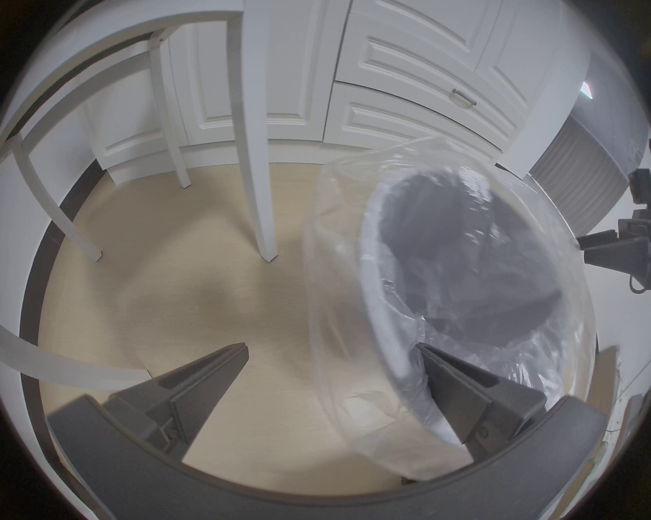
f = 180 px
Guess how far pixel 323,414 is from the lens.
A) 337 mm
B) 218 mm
B)
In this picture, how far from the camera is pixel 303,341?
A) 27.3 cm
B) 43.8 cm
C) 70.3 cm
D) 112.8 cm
A)
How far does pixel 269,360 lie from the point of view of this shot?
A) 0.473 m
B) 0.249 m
B)
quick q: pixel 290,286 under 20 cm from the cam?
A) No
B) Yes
A)
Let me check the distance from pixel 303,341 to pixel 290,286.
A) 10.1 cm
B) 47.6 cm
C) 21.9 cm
A)
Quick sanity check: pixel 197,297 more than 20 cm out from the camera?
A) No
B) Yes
B)
